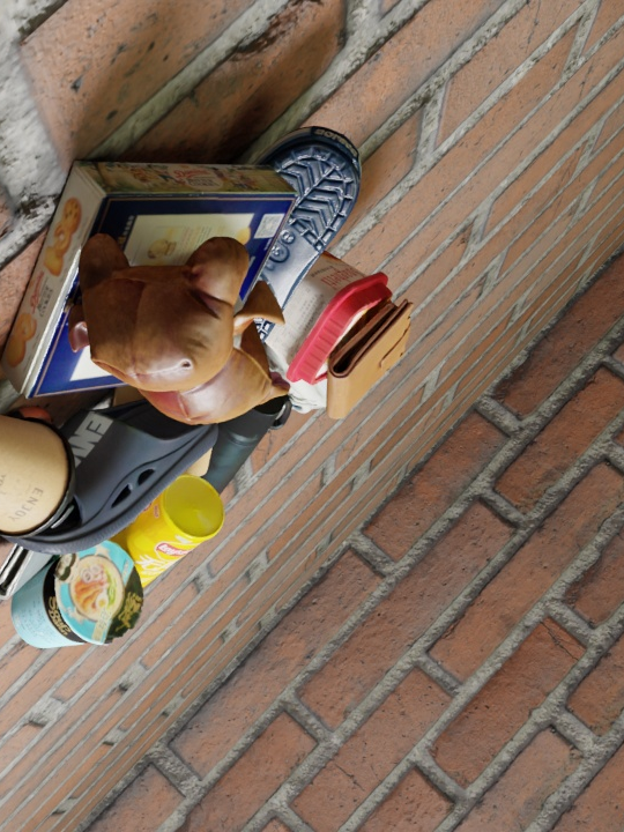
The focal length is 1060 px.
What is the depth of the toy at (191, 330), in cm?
72.4
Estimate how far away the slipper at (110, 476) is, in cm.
90.8
